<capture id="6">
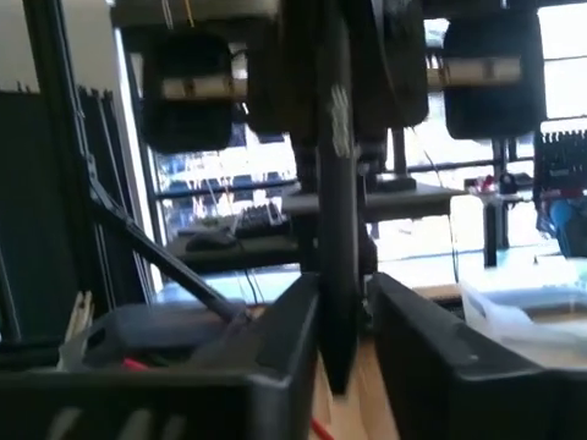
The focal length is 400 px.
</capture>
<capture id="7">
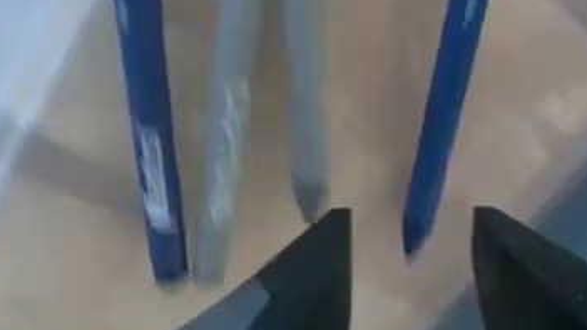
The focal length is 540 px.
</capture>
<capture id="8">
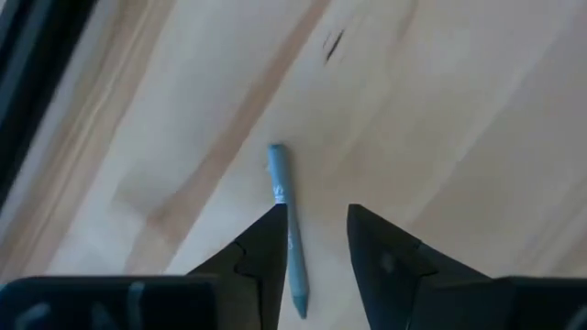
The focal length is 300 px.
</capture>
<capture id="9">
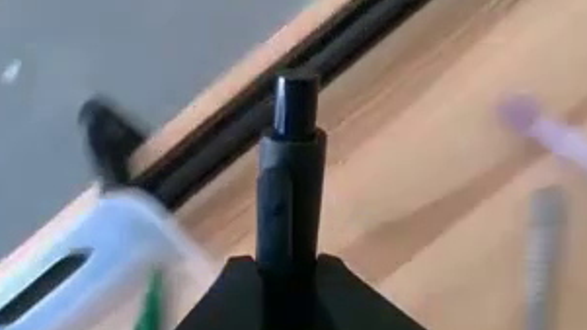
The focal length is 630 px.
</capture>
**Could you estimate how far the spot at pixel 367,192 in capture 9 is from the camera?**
Around 308 millimeters.

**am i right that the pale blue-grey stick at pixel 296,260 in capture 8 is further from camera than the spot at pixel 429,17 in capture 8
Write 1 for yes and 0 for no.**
1

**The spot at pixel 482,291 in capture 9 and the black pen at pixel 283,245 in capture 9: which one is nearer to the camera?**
the black pen at pixel 283,245 in capture 9

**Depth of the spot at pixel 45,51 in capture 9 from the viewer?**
The camera is 1539 millimeters from the spot at pixel 45,51 in capture 9.

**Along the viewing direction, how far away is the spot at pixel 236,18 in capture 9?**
Looks like 1434 millimeters.

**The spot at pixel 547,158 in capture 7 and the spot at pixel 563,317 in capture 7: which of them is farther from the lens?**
The spot at pixel 547,158 in capture 7 sits farther back.

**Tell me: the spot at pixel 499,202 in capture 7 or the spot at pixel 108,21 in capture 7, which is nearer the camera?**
Should be the spot at pixel 108,21 in capture 7.

